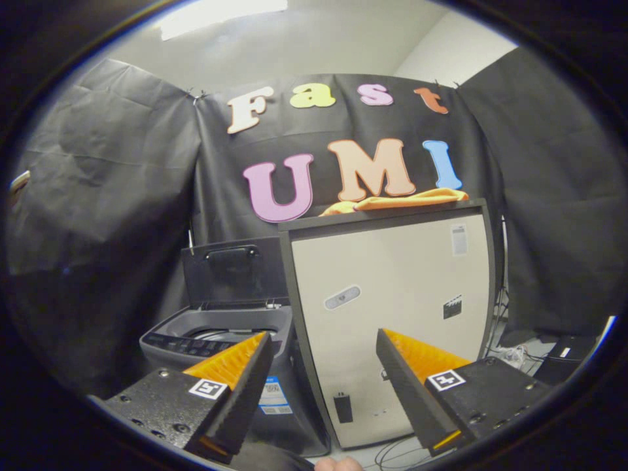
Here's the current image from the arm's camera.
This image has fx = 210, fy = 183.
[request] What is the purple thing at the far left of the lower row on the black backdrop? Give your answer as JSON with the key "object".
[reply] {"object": "a letter U"}
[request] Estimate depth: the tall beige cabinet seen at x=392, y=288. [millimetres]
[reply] 287 millimeters
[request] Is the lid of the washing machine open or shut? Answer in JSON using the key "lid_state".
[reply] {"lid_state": "open"}
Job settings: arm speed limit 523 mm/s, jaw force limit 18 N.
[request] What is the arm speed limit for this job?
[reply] The arm speed limit is 523 mm/s.
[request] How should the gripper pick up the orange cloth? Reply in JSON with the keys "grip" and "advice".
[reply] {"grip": "pinch a fold", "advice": "Close the jaws on a raised fold and lift slowly so the cloth doesn't snag."}
